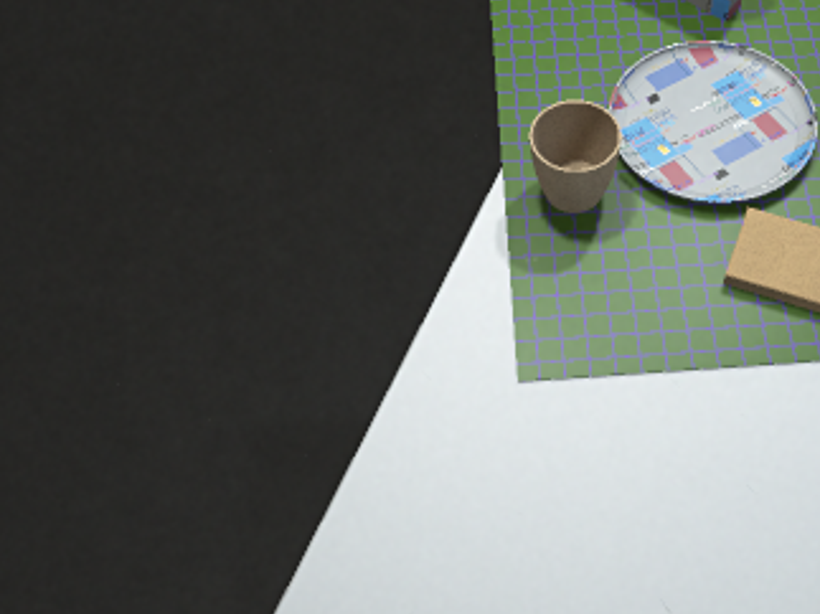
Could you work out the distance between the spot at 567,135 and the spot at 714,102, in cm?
Approx. 12 centimeters
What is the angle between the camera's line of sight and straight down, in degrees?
Approx. 31 deg
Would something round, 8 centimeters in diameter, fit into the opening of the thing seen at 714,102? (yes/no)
Yes
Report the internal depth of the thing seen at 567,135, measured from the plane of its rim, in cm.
Approx. 5 centimeters
